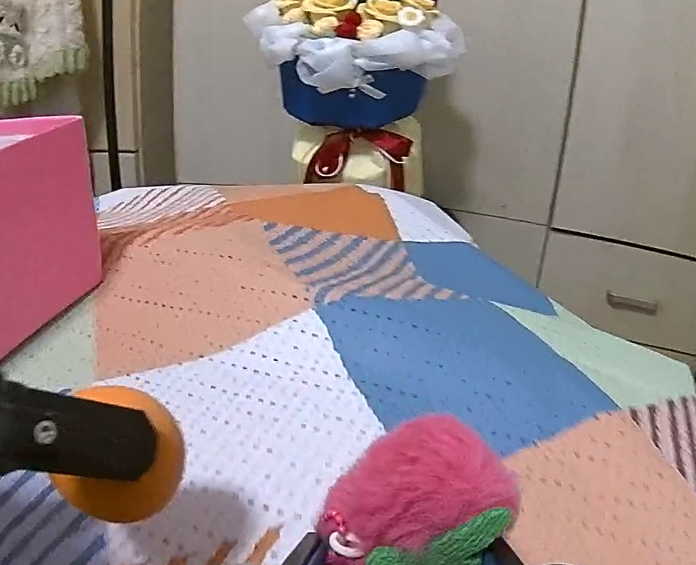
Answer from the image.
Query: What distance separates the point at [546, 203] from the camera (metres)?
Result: I'd estimate 0.968 metres.
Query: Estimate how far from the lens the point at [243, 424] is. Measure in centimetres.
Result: Somewhere near 25.4 centimetres.
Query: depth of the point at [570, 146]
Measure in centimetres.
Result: Approximately 91.7 centimetres.
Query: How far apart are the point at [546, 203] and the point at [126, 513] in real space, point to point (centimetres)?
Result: Approximately 93.0 centimetres.
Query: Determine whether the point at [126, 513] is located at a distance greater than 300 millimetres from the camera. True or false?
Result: false
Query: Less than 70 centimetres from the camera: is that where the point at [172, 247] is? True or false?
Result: true
